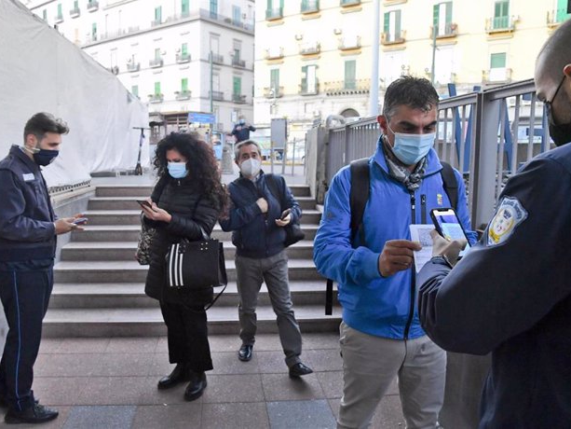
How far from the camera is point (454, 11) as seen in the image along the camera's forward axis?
35959 mm

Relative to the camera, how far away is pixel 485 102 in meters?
3.03

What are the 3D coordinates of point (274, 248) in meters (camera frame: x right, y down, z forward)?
(-0.10, 0.30, 4.38)

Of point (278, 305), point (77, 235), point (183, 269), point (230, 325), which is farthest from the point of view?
point (77, 235)

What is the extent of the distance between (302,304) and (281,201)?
1.69 meters

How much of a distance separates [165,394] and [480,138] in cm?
292

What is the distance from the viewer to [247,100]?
53.2 meters

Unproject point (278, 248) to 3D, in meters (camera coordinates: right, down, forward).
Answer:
(-0.06, 0.30, 4.42)

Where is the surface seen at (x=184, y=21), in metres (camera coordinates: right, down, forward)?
(-9.68, -18.52, 48.73)

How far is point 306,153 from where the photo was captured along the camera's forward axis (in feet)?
30.1

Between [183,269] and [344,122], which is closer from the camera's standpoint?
[183,269]

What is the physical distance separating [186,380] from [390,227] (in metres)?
2.62

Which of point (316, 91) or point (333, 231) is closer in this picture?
point (333, 231)

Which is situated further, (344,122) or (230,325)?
(344,122)

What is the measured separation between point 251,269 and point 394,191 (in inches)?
93.6

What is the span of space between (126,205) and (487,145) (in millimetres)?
5652

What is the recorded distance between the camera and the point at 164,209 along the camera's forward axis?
148 inches

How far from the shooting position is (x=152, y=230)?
381 cm

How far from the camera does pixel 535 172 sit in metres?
1.00

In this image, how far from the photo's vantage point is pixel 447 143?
378 centimetres

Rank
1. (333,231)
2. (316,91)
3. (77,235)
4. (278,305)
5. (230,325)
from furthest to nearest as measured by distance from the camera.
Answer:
1. (316,91)
2. (77,235)
3. (230,325)
4. (278,305)
5. (333,231)

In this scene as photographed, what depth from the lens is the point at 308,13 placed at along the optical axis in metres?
41.9

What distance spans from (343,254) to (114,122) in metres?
8.25
